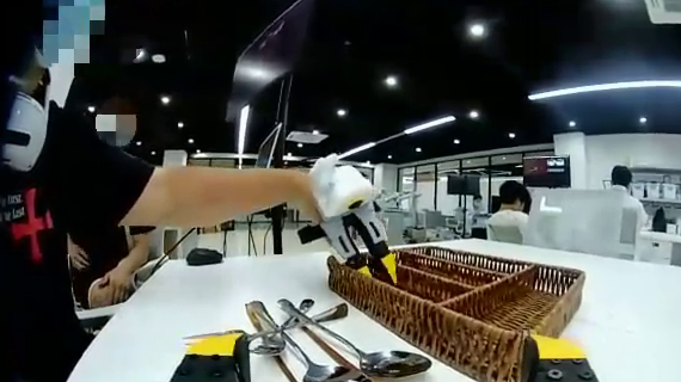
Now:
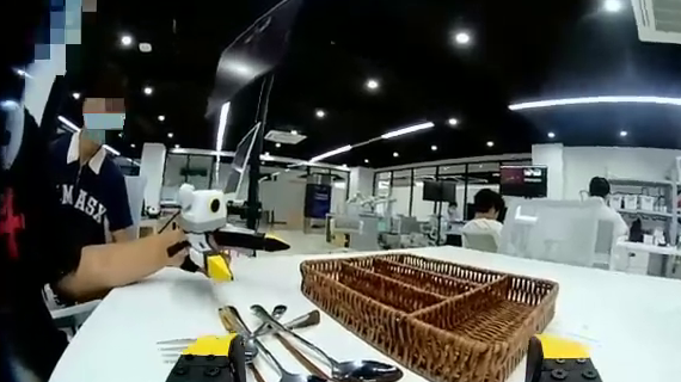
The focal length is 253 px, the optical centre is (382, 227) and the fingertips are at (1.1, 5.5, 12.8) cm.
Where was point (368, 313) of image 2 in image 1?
[397, 304]
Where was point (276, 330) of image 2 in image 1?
[304, 323]
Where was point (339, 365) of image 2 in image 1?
[368, 357]
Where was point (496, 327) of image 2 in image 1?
[524, 317]
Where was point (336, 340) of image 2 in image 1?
[364, 332]
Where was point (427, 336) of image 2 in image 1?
[455, 325]
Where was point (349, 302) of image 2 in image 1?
[377, 294]
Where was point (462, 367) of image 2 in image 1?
[491, 355]
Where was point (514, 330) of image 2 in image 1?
[541, 319]
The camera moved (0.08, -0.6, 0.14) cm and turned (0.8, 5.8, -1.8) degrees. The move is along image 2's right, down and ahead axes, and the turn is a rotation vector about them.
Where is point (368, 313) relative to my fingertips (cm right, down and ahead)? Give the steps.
Match in image 1: (397, 304)
Lens distortion: small
Corrected for the turn = (397, 304) rotated by (-0.8, -5.8, 1.8) degrees = (369, 308)
Shift in y = 308 − 313 = -5 px, too small to triangulate
Estimated depth ≈ 26.0 cm
Right of the camera ≈ -1.5 cm
Down from the camera ≈ 9.2 cm
From the fingertips = (right, down, depth) − fingertips = (-1.5, 9.2, 26.0) − (1.1, 5.5, 12.8) = (-2.6, 3.7, 13.2) cm
Between the fingers? no
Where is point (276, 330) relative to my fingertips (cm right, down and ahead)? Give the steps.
Match in image 1: (304, 323)
Lens distortion: too large to triangulate
Estimated depth ≈ 24.9 cm
Right of the camera ≈ -11.8 cm
Down from the camera ≈ 11.5 cm
From the fingertips = (right, down, depth) − fingertips = (-11.8, 11.5, 24.9) − (1.1, 5.5, 12.8) = (-12.9, 6.0, 12.1) cm
Between the fingers? no
